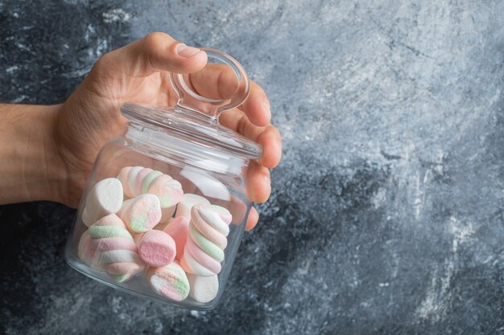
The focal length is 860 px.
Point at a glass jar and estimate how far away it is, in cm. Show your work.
Pixel: (169, 196)
Endpoints: (130, 292), (225, 54)
Size in the image = √((225 − 130)² + (292 − 54)²) = 256 px
Actual size ≈ 15.9 cm
Distance from the camera = focal length × actual size / size in the image = 860 × 15.9 / 256 = 53.4 cm
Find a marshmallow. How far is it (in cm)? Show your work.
Pixel: (206, 240)
Endpoints: (199, 275), (214, 205)
Size in the image = √((214 − 199)² + (275 − 205)²) = 72 px
Actual size ≈ 4.3 cm
Distance from the camera = focal length × actual size / size in the image = 860 × 4.3 / 72 = 51.4 cm
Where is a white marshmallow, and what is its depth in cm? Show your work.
Pixel: (102, 200)
Endpoints: (84, 223), (118, 179)
Size in the image = √((118 − 84)² + (223 − 179)²) = 56 px
Actual size ≈ 3.4 cm
Distance from the camera = focal length × actual size / size in the image = 860 × 3.4 / 56 = 52.2 cm
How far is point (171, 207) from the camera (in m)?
0.535
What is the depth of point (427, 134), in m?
0.698
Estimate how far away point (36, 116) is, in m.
0.637
